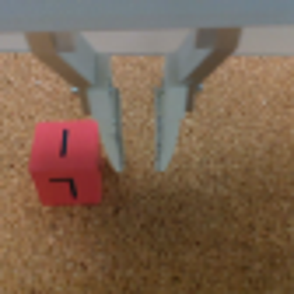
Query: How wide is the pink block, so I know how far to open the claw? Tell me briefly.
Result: The pink block is roughly 36 mm across.
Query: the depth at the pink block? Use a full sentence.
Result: The picture puts the pink block at a depth of 193 mm.
